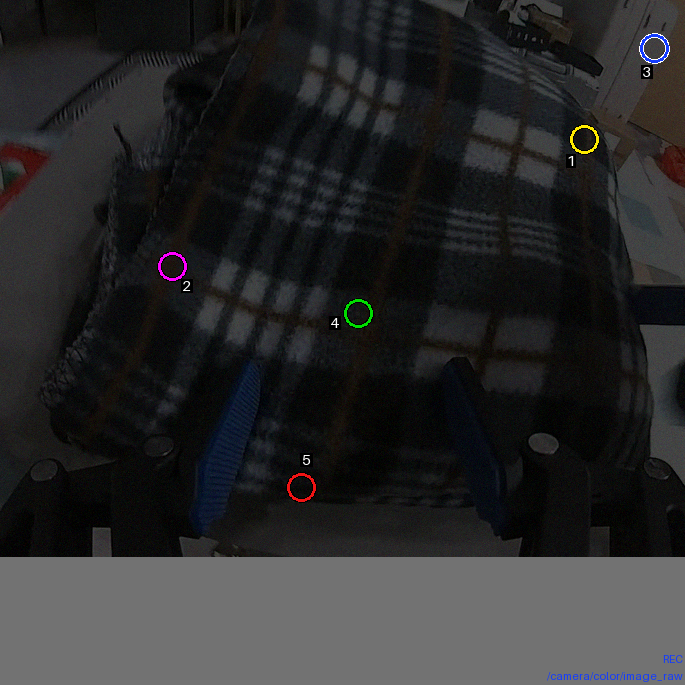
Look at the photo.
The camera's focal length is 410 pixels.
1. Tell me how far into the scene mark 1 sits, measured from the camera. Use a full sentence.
The distance between the lens and mark 1 is 15.1 cm.
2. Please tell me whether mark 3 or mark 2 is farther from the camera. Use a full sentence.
In terms of distance to the camera, between mark 3 and mark 2 the larger belongs to mark 3.
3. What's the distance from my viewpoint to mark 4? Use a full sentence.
The z-distance from the camera to mark 4 is 12.1 cm.
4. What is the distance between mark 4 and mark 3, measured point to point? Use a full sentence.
distance from mark 4 to mark 3 is roughly 178.4 cm
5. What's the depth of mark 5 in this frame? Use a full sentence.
Measured from the camera, mark 5 is 11.1 cm away.
